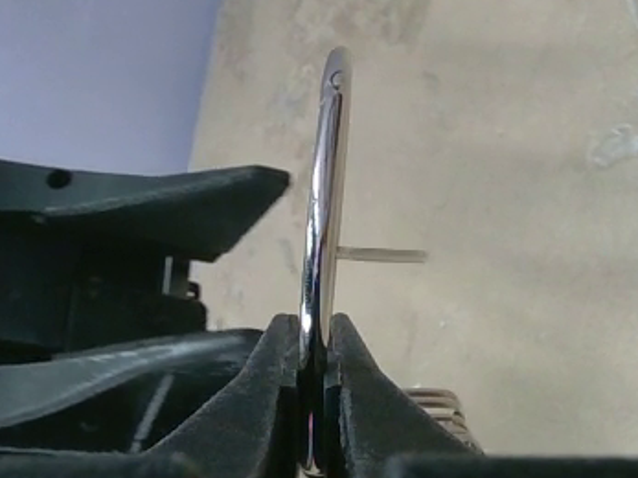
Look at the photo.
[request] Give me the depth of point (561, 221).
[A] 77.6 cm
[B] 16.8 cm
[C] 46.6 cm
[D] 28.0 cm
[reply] D
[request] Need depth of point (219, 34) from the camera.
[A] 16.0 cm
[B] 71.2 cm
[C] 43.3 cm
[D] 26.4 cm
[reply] B
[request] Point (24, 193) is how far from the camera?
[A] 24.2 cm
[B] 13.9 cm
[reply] A
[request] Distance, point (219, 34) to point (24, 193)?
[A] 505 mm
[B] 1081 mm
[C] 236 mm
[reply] A
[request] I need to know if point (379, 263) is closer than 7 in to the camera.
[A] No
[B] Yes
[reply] A
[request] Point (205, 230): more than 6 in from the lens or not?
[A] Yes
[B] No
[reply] A
